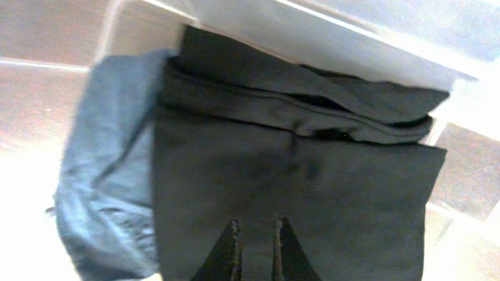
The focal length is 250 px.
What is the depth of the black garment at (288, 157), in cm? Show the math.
Physical size ~ 19.1 cm
Edges: (154, 152), (441, 164)
Apparent size = sqrt((441 - 154)**2 + (164 - 152)**2) = 287 px
Depth = focal length * physical size / apparent size = 250 * 19.1 / 287 = 16.6 cm
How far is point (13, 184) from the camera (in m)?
0.260
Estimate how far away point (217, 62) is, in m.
0.155
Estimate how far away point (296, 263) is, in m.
0.062
